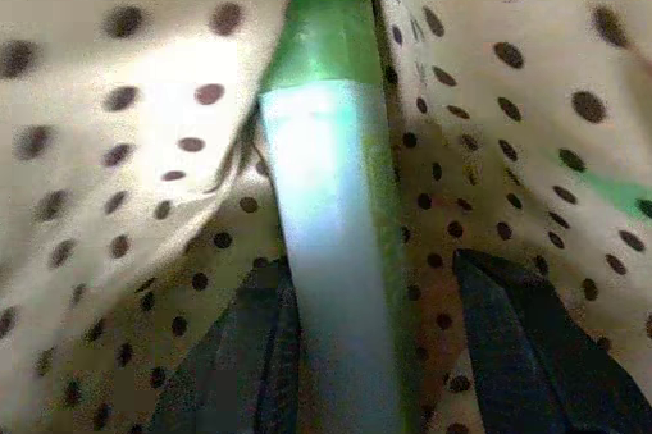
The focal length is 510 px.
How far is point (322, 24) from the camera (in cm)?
7.7
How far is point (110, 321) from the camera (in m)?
0.090
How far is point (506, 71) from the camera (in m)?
0.068
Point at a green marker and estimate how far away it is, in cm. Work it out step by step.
Position in the image: (336, 254)
Edge pixels: (283, 234), (399, 220)
Span in the image = sqrt((399 - 283)^2 + (234 - 220)^2) = 117 px
Real span: about 2.0 cm
Distance = focal length * real span / span in the image = 510 * 2.0 / 117 = 8.7 cm
